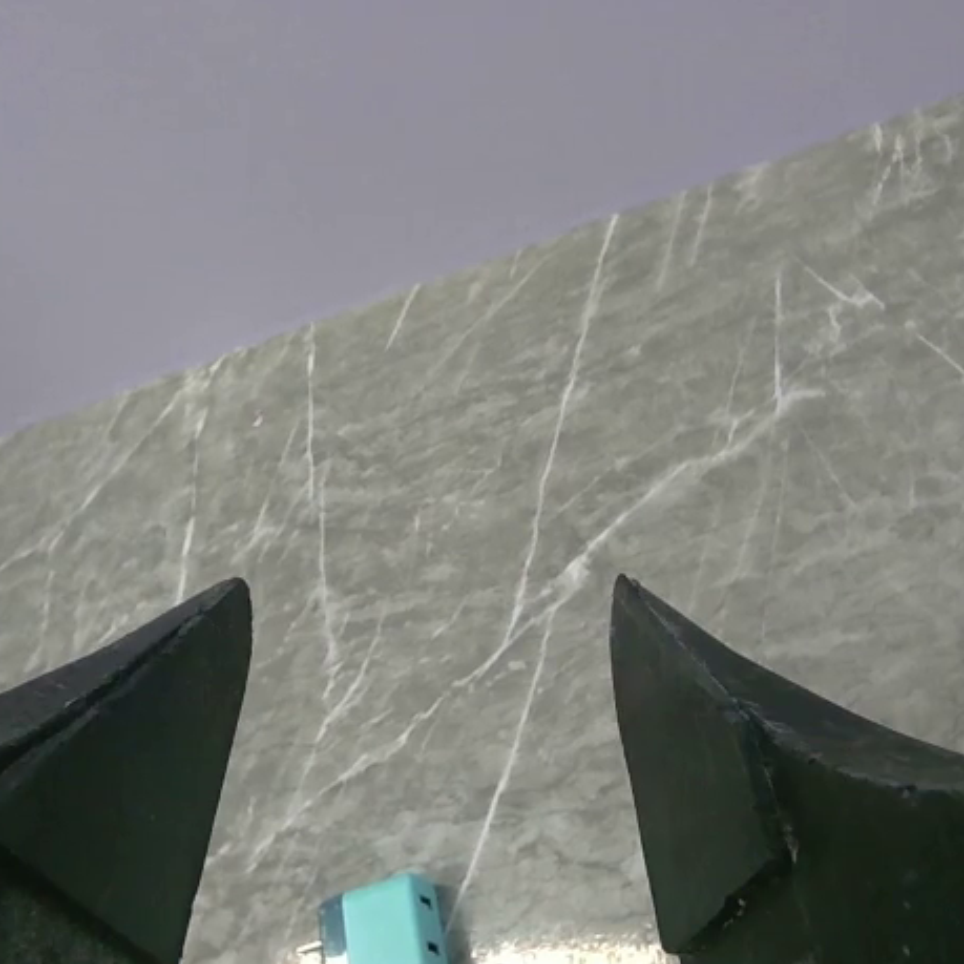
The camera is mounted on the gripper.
[request] What is the separation between the fingertips and the teal plug? Reply in plain English.
[reply] Distance from the fingertips to the teal plug: 235 millimeters.
